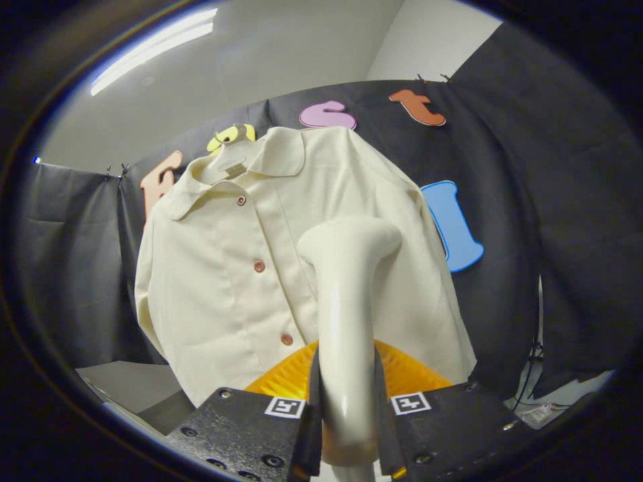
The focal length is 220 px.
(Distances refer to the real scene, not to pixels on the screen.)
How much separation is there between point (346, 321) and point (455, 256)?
1.772 ft

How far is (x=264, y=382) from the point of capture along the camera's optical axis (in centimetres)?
8.5

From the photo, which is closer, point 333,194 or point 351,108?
point 333,194

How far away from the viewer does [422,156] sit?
2.052 feet

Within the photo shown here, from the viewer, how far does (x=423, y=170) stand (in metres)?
0.611

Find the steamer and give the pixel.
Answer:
(347, 294)

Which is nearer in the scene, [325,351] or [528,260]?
[325,351]

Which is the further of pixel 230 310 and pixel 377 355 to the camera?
pixel 230 310

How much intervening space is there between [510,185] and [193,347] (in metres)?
0.932

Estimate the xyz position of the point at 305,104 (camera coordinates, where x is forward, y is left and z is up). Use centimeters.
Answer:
(73.5, 8.8, 64.1)

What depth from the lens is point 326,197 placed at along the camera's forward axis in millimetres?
270

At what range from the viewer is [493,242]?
50.9cm

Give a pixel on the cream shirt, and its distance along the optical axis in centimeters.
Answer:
(230, 268), 24.5 centimeters

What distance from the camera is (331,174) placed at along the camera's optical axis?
0.283 metres

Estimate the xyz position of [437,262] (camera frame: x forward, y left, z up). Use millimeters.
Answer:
(228, -134, -27)

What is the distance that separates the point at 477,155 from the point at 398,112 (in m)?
0.361

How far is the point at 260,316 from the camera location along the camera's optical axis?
0.733 ft

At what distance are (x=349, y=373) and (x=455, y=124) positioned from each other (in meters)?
0.955

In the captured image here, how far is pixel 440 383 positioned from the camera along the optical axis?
2.76 inches
